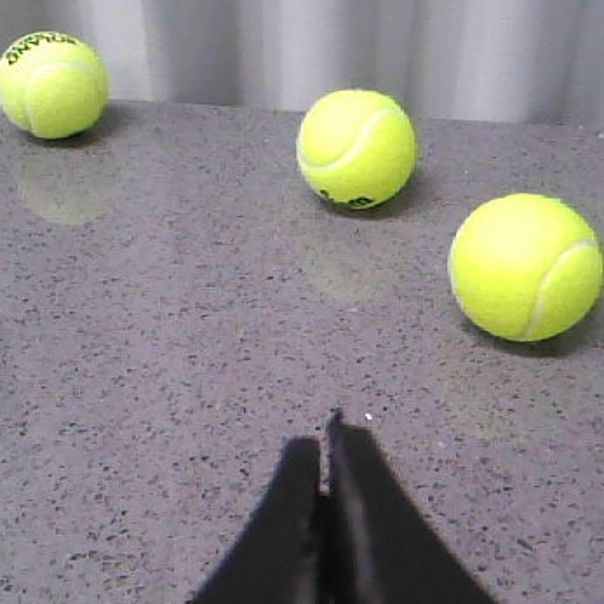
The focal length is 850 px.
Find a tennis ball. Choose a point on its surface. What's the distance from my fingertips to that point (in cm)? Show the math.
Where the fingertips would meet: pixel (336, 497), depth ≈ 11.7 cm
Tennis ball: pixel (526, 256), depth ≈ 36.0 cm
Ahead = object depth - fingertip depth = 36.0 - 11.7 = 24.3 cm
Right of the fingertips ≈ 8.6 cm
Down from the fingertips ≈ -3.4 cm
Straight-line distance = √(ahead² + right² + down²) = √(24.3² + 8.6² + (-3.4)²) = 26.0 cm
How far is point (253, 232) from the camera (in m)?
0.472
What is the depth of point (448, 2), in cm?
58.8
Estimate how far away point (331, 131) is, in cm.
46.2
